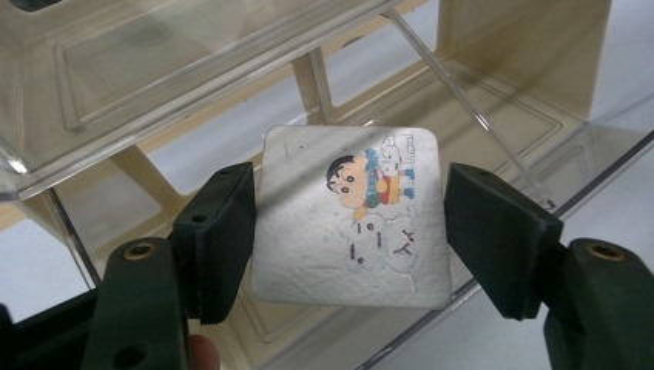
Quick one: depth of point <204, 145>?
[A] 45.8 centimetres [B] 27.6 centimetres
B
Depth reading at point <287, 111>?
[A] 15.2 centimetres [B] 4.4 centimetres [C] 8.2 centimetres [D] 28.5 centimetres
D
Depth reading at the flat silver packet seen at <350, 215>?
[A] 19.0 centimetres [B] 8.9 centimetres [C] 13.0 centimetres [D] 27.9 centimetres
B
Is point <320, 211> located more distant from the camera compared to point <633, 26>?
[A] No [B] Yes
A
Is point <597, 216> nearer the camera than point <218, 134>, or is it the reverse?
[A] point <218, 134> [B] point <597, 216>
B
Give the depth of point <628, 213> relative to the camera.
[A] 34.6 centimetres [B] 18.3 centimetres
B
